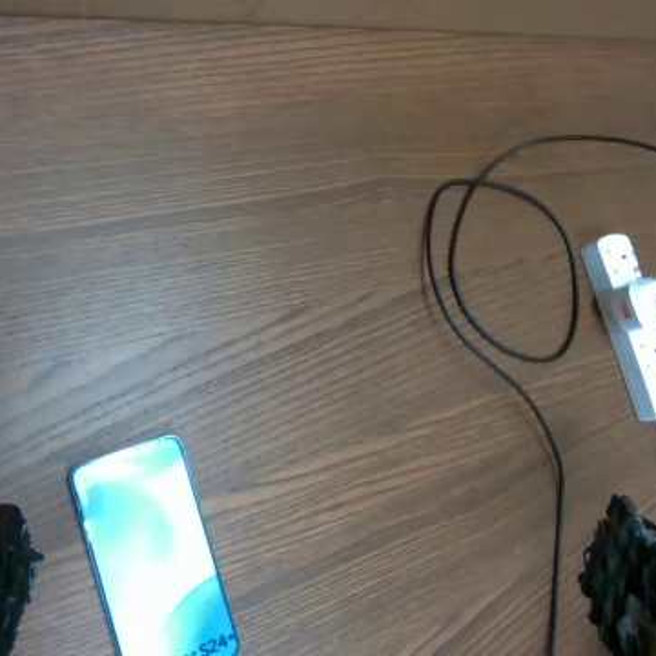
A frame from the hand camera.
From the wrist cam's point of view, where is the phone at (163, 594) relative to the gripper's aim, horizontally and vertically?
Left 105 millimetres and down 259 millimetres.
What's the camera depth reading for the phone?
392 millimetres.
